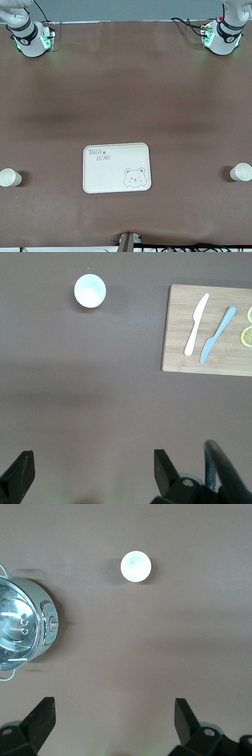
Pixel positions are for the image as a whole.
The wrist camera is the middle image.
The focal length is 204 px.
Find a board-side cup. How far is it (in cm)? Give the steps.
Pixel: (91, 290)
Opposite edges: (74, 291), (105, 291)
Apparent size = 105 - 74 = 31 px
Physical size: about 7.7 cm
Depth = focal length * physical size / apparent size = 204 * 7.7 / 31 = 50.7 cm
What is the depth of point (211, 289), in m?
0.548
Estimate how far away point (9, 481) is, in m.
0.113
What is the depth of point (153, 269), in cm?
55.3
